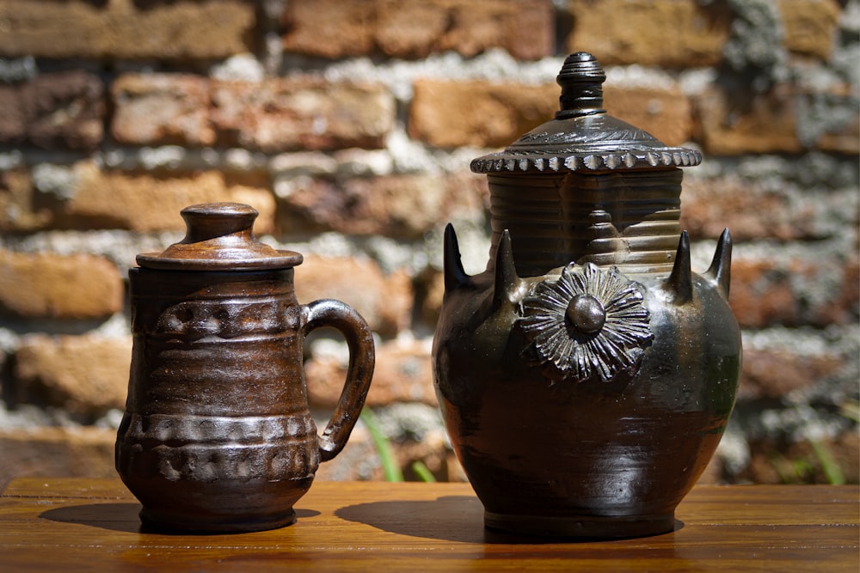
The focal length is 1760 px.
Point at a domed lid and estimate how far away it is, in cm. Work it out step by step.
Pixel: (584, 134)
Opposite edges: (472, 161), (697, 151)
Size in pixels = sqrt((697 - 472)^2 + (161 - 151)^2) = 225 px
Physical size: about 11.8 cm
Distance from the camera = focal length * physical size / size in pixels = 1760 * 11.8 / 225 = 92.3 cm
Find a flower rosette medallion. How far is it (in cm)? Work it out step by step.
Pixel: (586, 323)
Opposite edges: (520, 323), (648, 325)
Size in pixels = sqrt((648 - 520)^2 + (325 - 323)^2) = 128 px
Physical size: about 6.4 cm
Distance from the camera = focal length * physical size / size in pixels = 1760 * 6.4 / 128 = 88.0 cm
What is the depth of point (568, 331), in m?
0.877
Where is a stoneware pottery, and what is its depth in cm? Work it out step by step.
Pixel: (584, 332)
Opposite edges: (584, 534), (591, 57)
Size in pixels = sqrt((591 - 584)^2 + (534 - 57)^2) = 477 px
Physical size: about 24.5 cm
Distance from the camera = focal length * physical size / size in pixels = 1760 * 24.5 / 477 = 90.4 cm
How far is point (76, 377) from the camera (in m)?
1.200
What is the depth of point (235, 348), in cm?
90.7
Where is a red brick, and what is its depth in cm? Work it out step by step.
Pixel: (531, 111)
Opposite edges: (412, 111), (691, 111)
Size in pixels = 691 - 412 = 279 px
Physical size: about 19.3 cm
Distance from the camera = focal length * physical size / size in pixels = 1760 * 19.3 / 279 = 121.7 cm
